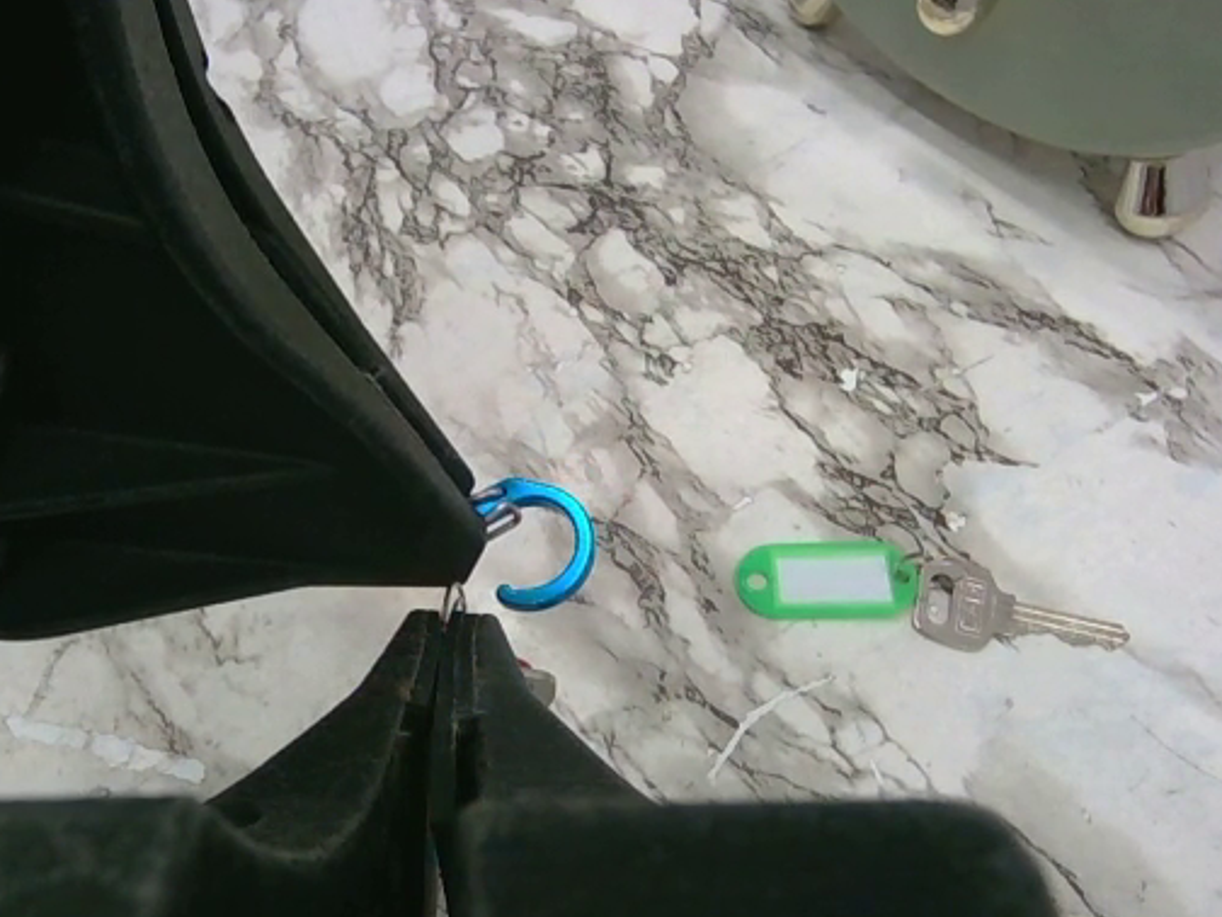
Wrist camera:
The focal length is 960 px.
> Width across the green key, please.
2.2 centimeters
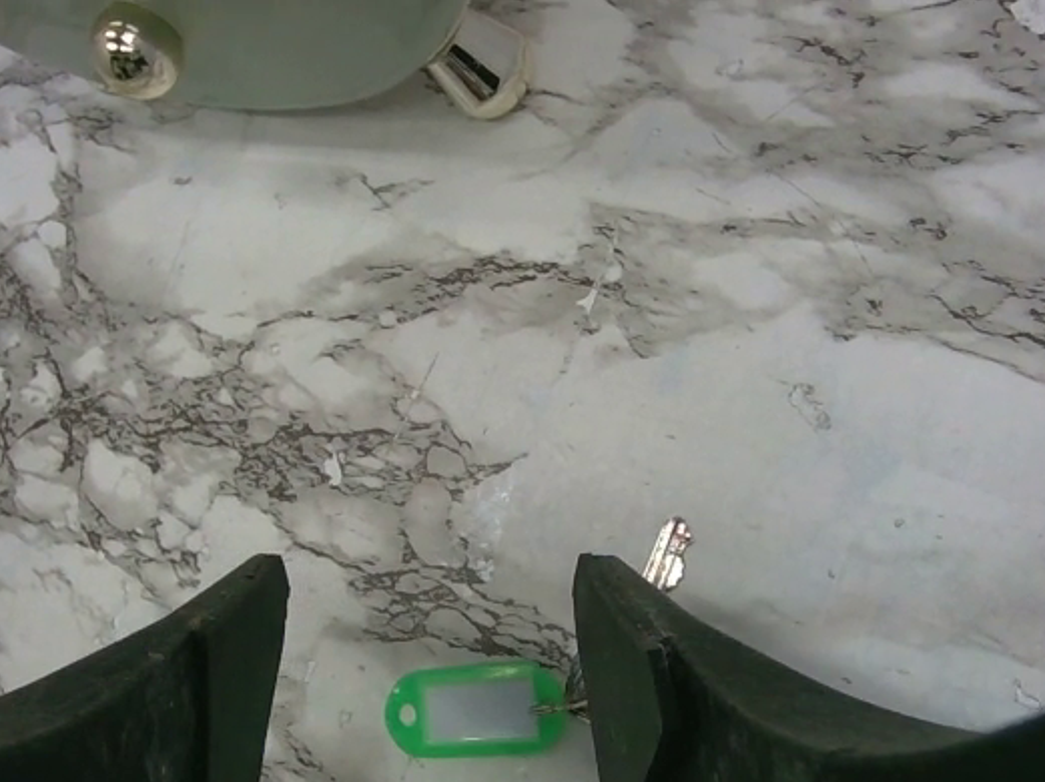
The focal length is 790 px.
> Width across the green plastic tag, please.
2.2 centimeters
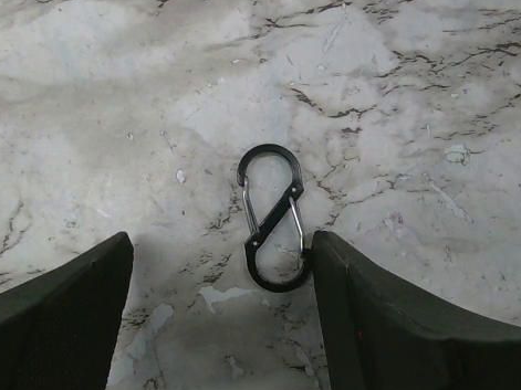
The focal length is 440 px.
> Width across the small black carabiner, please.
1.8 centimeters
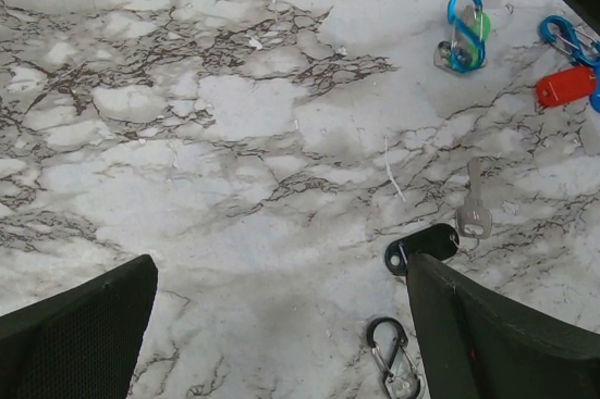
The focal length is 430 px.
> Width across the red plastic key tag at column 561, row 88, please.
2.0 centimeters
